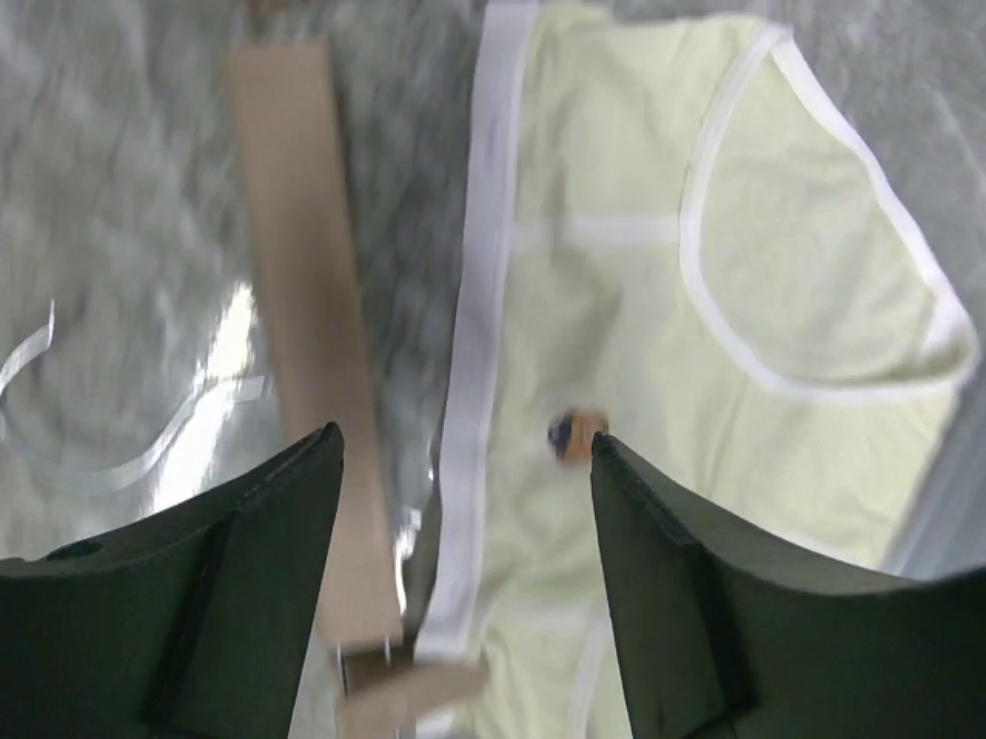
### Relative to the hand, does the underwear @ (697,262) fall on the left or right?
Looks like right.

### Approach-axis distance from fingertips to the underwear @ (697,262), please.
The underwear @ (697,262): 9.3 centimetres.

